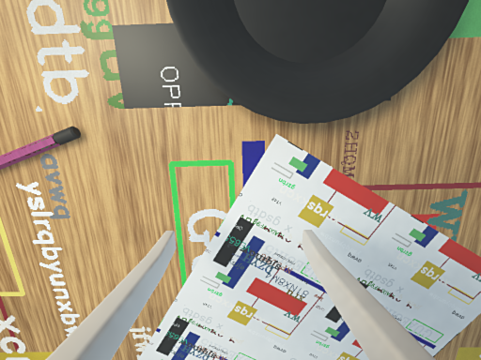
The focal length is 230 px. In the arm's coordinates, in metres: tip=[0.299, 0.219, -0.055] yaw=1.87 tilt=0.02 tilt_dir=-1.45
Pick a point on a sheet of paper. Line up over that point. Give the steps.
Sheet of paper: at (278, 288)
Where the gripper would land: (239, 214)
Offset right in the image: about 0.029 m
Offset up in the image: about -0.061 m
Image right, in the arm's axes = (cos(yaw), sin(yaw)) = (cos(1.87), sin(1.87)) = (-0.295, 0.956)
Image up, in the arm's axes = (-sin(yaw), cos(yaw)) = (-0.956, -0.295)
Move = offset right * image right + offset up * image up = 0.029 * (-0.295, 0.956) + (-0.061) * (-0.956, -0.295) = (0.050, 0.046) m
New position = tip + move = (0.299, 0.219) + (0.050, 0.046) = (0.349, 0.265) m
Distance to move = sqrt(0.050^2 + 0.046^2) = 0.068 m
Lined up before moving (within 0.02 m)? 0.068 >= 0.02, so no
